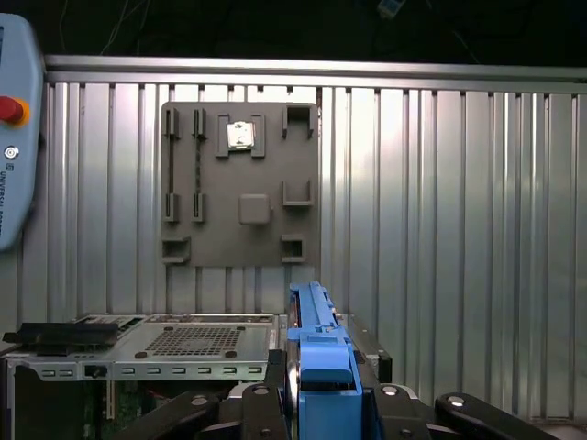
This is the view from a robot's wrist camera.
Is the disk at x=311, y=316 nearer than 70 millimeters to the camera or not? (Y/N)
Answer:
N.
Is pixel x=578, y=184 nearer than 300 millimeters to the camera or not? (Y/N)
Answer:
N.
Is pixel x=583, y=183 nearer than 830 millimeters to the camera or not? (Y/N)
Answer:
Y.
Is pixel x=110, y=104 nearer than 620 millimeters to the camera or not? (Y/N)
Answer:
Y.
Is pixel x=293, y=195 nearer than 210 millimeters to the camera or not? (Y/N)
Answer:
N.
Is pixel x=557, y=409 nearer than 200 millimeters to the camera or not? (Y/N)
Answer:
N.
